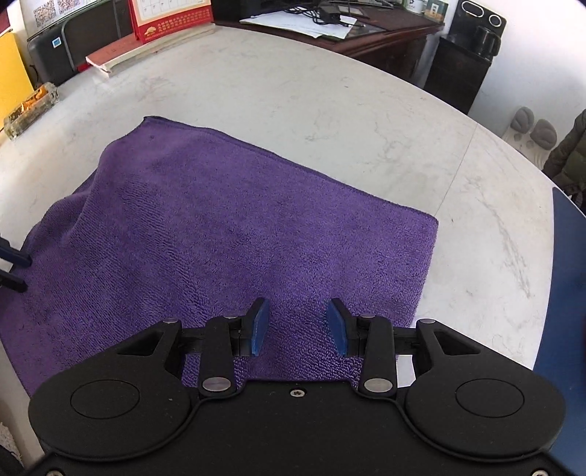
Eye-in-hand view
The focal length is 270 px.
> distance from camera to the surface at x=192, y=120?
26.6 cm
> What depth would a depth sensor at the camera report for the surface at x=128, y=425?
3.8 cm
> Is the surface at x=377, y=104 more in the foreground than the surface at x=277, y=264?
No
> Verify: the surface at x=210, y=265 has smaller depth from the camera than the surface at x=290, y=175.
Yes
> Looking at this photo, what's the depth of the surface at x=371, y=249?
19.1 cm
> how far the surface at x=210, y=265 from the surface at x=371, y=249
11.2 cm
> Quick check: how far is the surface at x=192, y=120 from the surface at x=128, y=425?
29.6 cm
